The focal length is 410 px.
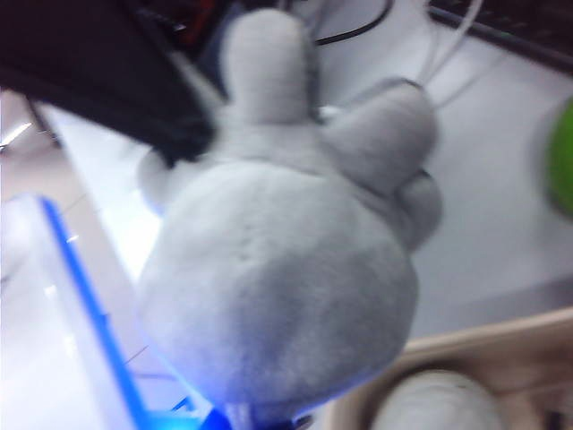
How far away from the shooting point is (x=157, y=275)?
76mm

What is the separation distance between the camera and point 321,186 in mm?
76

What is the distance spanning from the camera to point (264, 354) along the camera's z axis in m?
0.07

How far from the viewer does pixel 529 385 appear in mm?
206

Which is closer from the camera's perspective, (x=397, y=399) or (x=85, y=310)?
(x=397, y=399)

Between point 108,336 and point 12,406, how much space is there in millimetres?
94

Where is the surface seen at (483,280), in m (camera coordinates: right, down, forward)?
(0.108, 0.038, 0.231)

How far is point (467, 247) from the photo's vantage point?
0.24 metres

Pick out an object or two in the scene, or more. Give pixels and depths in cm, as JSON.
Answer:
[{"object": "octopus", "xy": [277, 269], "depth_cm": 6.9}]

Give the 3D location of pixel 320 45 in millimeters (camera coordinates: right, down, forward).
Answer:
(23, -136, 329)

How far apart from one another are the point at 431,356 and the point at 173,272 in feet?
0.52

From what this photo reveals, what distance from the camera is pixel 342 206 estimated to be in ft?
0.25

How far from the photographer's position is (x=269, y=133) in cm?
7.8

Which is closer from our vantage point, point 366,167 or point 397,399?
point 366,167

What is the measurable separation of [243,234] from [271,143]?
0.062 feet

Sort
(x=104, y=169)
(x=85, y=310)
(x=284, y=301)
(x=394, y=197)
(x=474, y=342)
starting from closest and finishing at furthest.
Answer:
(x=284, y=301), (x=394, y=197), (x=474, y=342), (x=85, y=310), (x=104, y=169)

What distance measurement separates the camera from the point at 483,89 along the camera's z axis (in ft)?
0.88
